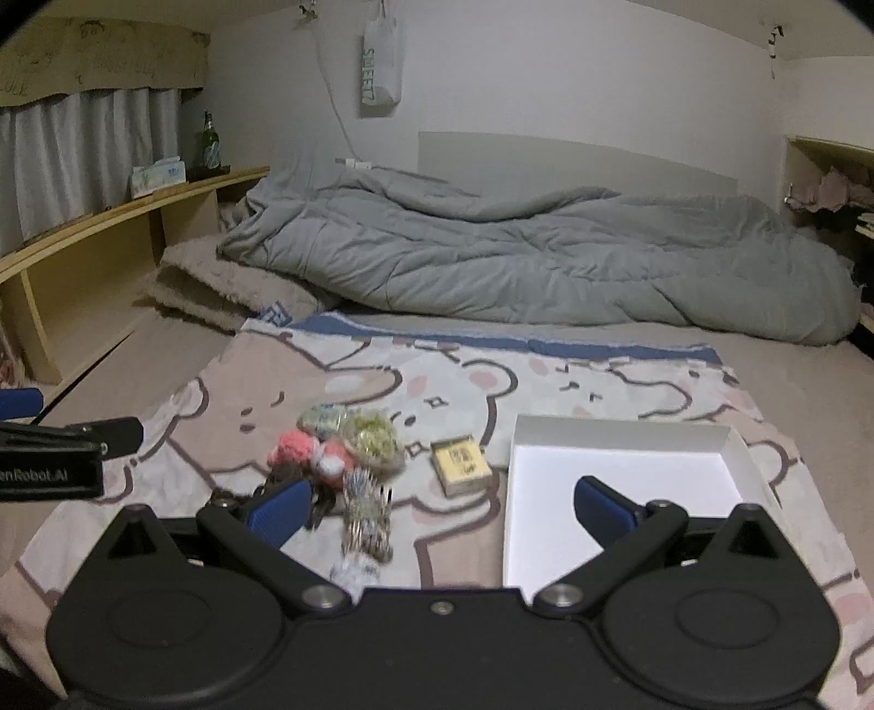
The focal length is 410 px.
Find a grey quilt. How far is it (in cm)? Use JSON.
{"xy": [389, 240], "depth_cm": 91.4}
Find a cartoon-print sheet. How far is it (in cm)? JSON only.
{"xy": [217, 430], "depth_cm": 52.5}
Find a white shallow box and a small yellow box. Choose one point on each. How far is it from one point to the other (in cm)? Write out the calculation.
White shallow box: at (702, 467), depth ≈ 46.1 cm
Small yellow box: at (462, 467), depth ≈ 45.3 cm
Gap in the image plane ≈ 32.9 cm
Depth gap = 46.1 − 45.3 = 0.8 cm
Straight-line distance = √(gap in the image plane² + depth gap²) = √(32.9² + 0.8²) = 32.9 cm
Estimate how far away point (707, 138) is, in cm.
102.7
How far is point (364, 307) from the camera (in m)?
0.93
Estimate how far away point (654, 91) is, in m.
0.98
